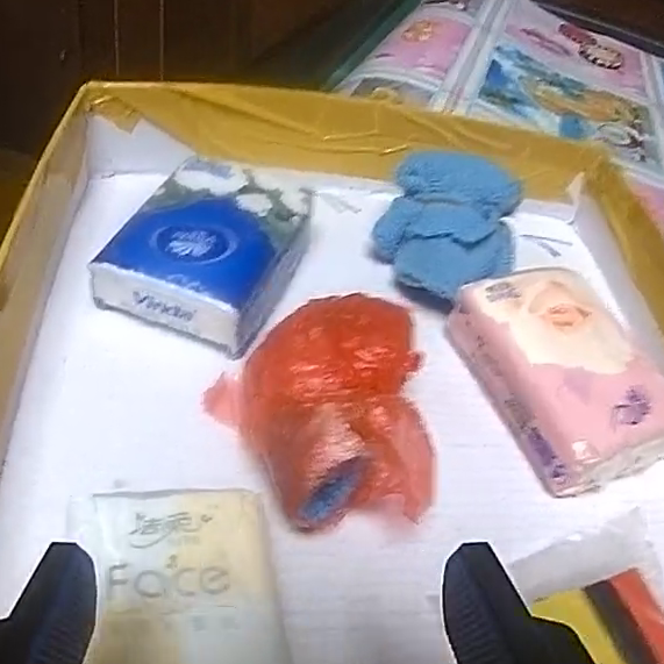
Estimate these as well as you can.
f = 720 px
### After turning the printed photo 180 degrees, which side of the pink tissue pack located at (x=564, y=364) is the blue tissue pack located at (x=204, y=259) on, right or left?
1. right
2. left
1

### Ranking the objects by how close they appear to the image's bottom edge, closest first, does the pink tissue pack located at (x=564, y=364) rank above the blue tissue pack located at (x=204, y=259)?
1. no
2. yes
2

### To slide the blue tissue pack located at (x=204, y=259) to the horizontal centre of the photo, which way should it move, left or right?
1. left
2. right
2

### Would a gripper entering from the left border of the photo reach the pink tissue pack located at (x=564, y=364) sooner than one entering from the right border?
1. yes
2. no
2

